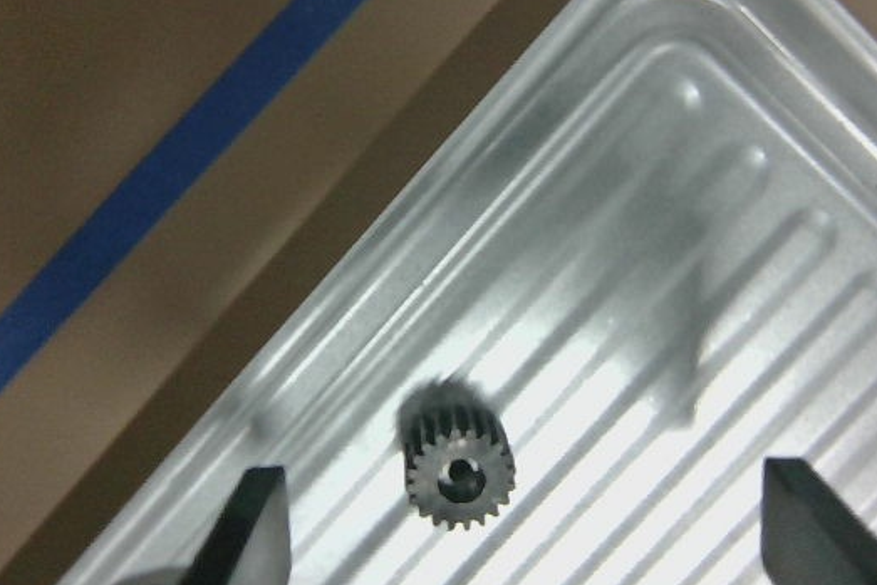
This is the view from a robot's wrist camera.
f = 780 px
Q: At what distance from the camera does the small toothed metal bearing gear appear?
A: 147 mm
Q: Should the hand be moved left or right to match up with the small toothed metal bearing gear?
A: Left
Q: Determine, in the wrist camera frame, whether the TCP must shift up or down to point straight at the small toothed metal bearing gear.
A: Up
